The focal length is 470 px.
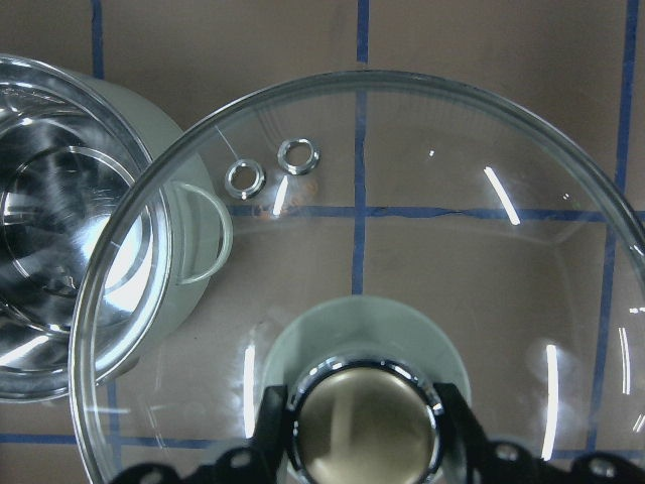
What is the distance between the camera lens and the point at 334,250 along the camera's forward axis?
438 millimetres

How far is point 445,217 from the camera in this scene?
1.421 ft

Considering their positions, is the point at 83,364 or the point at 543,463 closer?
the point at 543,463

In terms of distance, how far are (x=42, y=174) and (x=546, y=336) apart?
0.48 m

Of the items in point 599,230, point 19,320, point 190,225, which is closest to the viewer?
point 190,225

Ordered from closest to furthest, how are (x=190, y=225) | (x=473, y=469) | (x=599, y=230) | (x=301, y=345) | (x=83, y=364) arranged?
(x=473, y=469) → (x=301, y=345) → (x=83, y=364) → (x=190, y=225) → (x=599, y=230)

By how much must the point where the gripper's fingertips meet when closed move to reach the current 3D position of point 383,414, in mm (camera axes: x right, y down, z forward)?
(5, -9, -28)

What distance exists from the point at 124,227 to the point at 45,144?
26.1cm

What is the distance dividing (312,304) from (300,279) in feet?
0.08

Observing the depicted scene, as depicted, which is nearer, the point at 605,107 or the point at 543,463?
the point at 543,463

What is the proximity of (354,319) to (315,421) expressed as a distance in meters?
0.04

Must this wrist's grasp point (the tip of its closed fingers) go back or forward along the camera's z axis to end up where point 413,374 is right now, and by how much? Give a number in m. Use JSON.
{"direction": "back", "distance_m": 0.024}

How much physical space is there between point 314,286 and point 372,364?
305 millimetres

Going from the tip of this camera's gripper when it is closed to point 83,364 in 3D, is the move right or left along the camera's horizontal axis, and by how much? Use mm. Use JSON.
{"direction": "left", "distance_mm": 111}

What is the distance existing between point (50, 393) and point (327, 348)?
0.941 ft

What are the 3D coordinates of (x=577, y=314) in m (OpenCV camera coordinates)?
(0.238, 0.068, 0.440)

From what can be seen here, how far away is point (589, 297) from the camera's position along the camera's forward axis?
17.24 inches

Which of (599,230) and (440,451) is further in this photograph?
(599,230)

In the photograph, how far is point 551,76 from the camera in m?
0.42

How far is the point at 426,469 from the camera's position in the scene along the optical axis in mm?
129

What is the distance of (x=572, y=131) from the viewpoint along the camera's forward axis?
0.42 meters

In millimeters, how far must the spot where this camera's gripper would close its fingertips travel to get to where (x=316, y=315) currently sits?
36

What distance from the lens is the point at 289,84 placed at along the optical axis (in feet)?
0.62

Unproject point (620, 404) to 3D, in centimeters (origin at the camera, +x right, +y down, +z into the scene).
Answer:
(28.5, 15.7, 44.9)

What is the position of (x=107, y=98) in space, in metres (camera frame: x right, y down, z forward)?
(-0.143, -0.095, 0.309)

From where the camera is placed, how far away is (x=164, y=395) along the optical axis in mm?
440

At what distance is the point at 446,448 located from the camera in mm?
135
